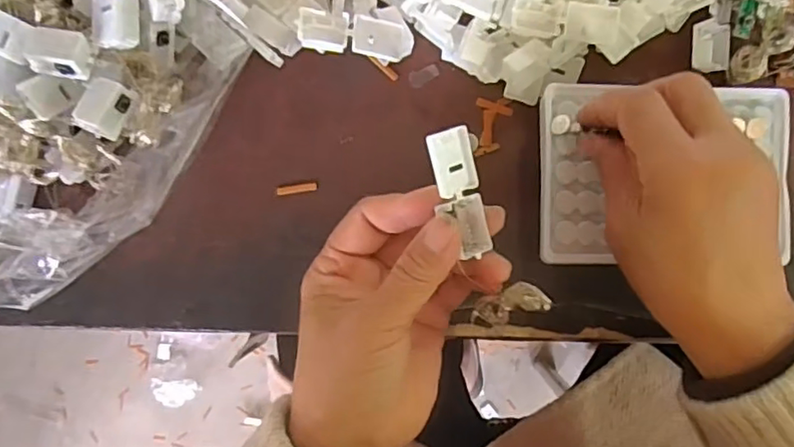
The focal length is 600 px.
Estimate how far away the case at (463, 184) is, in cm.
26.1
